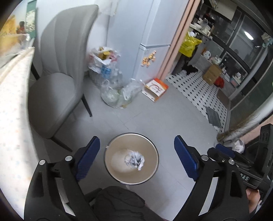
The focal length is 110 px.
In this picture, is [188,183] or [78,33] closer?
[78,33]

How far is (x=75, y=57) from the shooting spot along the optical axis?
40.3 centimetres

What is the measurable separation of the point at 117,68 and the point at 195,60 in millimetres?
2075

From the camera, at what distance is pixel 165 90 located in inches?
47.00

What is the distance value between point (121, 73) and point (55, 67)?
664 millimetres

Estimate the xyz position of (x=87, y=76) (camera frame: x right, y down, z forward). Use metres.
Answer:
(-0.634, -0.424, 1.198)

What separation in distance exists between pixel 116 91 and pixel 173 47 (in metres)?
0.774

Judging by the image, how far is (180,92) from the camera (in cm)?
142.2

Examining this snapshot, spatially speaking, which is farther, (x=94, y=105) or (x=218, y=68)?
(x=218, y=68)

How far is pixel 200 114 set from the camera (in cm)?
126.8

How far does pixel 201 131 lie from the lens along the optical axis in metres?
1.103

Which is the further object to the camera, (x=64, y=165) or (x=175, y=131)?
(x=175, y=131)

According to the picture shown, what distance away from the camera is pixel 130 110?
3.467 ft

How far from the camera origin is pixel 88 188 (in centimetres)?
56.9

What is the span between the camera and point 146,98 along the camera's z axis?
3.924 feet

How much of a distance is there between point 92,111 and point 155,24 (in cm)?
92.9

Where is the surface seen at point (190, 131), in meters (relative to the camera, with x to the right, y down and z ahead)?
(0.623, 0.263, 1.068)
